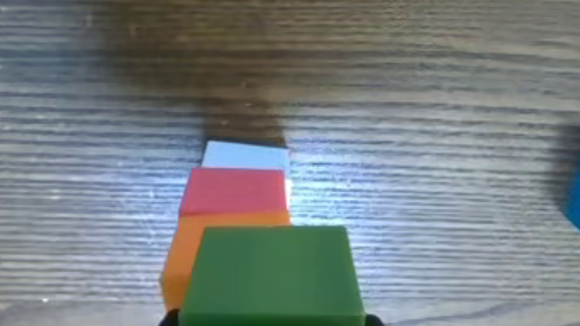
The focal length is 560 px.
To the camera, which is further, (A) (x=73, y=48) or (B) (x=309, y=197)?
(B) (x=309, y=197)

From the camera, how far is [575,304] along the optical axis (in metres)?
0.208

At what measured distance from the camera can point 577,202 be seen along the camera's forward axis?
0.188 meters

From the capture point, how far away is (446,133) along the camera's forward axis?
182 millimetres

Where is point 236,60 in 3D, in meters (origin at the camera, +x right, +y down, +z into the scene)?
(-0.016, -0.031, 0.170)

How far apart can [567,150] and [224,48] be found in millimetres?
116

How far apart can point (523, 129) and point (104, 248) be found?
0.146 metres

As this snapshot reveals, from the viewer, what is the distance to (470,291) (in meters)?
0.204

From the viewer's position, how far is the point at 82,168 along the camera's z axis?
0.180 metres

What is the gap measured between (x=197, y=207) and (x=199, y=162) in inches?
2.02

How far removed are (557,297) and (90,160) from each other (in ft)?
0.569

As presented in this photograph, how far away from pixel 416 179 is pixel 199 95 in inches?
3.01

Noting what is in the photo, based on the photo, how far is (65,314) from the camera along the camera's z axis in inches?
7.84

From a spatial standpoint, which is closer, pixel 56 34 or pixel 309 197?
pixel 56 34

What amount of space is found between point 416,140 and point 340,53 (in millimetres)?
38

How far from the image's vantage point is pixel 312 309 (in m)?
0.083

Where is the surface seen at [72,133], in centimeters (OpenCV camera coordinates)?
(-7.0, -1.0, 17.6)

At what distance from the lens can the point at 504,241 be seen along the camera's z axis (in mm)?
197

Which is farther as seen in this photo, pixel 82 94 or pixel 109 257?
pixel 109 257

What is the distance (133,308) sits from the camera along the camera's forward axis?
19.9 centimetres

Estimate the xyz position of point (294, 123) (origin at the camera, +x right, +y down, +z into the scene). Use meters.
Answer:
(0.001, -0.013, 0.178)
